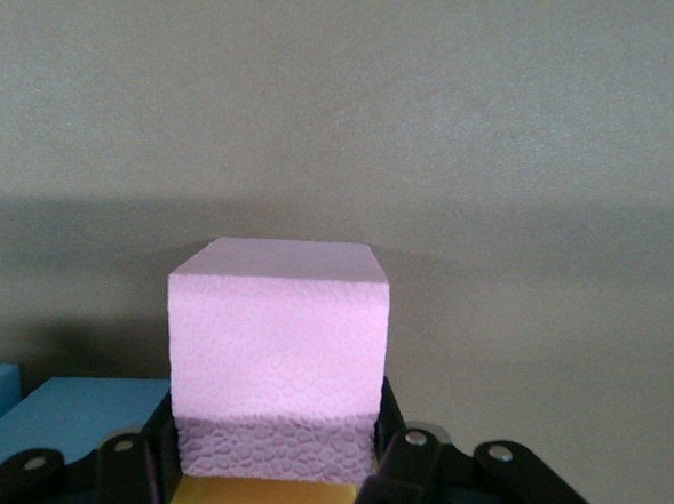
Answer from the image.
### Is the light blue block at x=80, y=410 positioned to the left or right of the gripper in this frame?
left

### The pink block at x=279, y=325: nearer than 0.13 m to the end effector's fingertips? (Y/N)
Y

